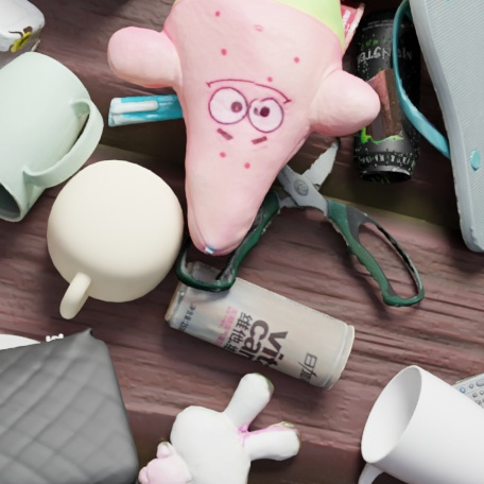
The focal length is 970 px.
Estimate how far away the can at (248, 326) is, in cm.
73.5
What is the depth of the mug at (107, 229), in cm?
69.8
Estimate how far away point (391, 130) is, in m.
0.76
